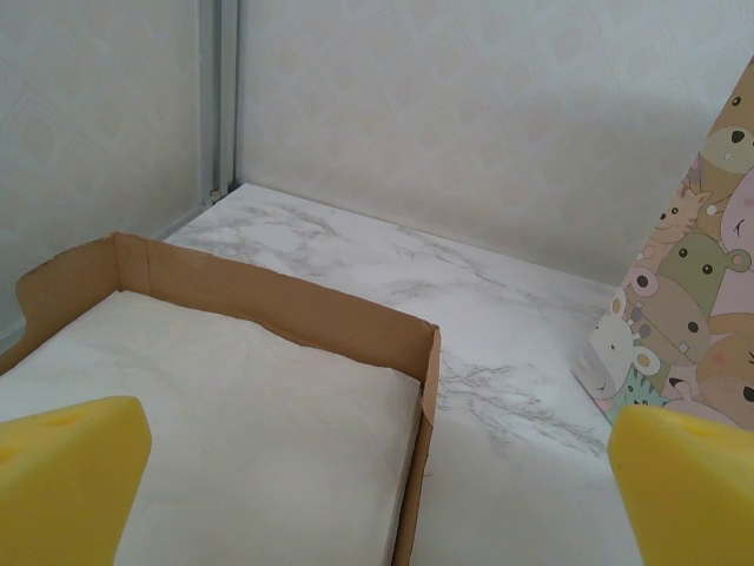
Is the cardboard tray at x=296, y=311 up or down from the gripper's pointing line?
Down.
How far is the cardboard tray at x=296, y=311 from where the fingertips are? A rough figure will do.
About 19 cm.
